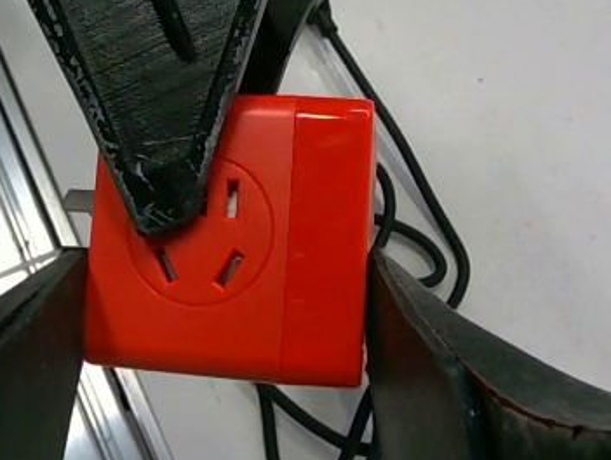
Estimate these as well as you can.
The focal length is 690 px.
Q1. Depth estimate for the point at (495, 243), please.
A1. 42.3 cm

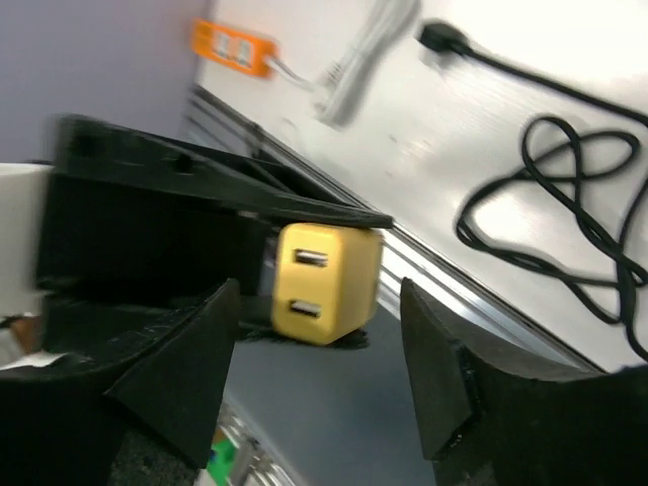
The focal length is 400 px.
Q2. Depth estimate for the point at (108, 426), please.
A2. 6.5 cm

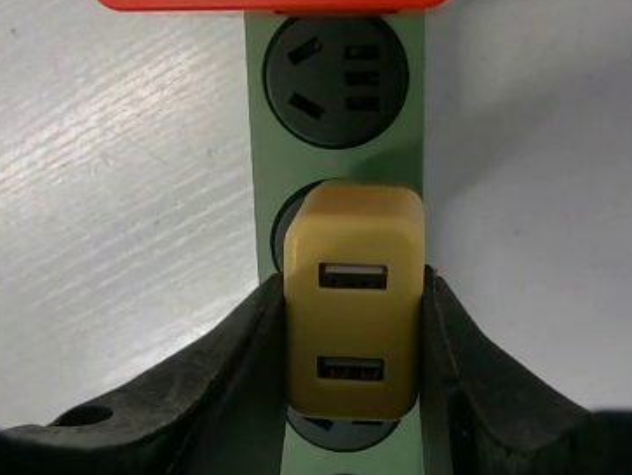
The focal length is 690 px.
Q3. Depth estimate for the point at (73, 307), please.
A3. 23.3 cm

